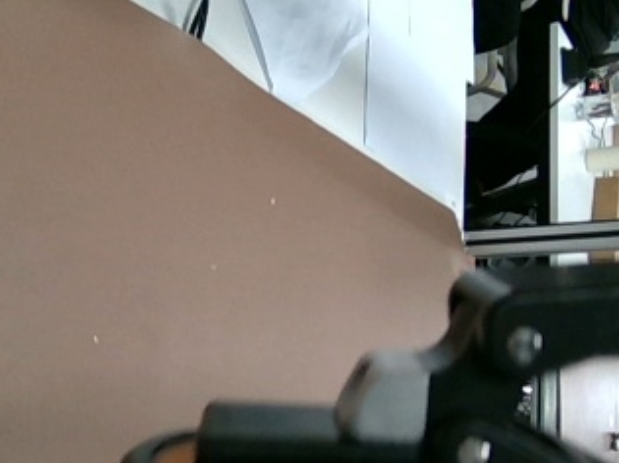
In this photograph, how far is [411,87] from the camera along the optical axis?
115.2 centimetres

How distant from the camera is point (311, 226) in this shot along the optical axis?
2.823ft

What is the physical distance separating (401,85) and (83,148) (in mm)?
644

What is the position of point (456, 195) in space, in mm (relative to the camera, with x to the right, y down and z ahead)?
(237, -57, 1283)

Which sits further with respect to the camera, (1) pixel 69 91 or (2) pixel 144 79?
(2) pixel 144 79

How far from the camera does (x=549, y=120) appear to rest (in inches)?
81.48

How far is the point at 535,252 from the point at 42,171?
0.88 meters

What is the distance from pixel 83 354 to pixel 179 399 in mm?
120

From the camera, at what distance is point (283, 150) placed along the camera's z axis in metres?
0.82

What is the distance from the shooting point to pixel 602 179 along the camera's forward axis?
7.438 feet

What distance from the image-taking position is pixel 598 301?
0.701ft

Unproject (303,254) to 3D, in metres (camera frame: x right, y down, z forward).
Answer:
(-0.008, 0.026, 0.844)

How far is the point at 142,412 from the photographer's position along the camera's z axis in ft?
1.99

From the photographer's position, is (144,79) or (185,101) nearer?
(144,79)

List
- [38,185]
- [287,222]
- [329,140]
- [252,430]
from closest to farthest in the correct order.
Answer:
[252,430]
[38,185]
[287,222]
[329,140]

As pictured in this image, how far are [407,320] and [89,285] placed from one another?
591 millimetres

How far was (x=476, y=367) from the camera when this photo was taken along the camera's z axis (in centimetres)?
21.6

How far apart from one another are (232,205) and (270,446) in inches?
21.13

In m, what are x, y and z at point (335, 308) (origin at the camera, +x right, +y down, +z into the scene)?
(0.028, 0.092, 0.894)

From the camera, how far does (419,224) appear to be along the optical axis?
1.12 meters

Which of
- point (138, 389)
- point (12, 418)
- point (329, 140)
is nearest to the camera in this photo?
point (12, 418)

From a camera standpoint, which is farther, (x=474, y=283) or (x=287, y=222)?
(x=287, y=222)

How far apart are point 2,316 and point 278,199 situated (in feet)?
1.20
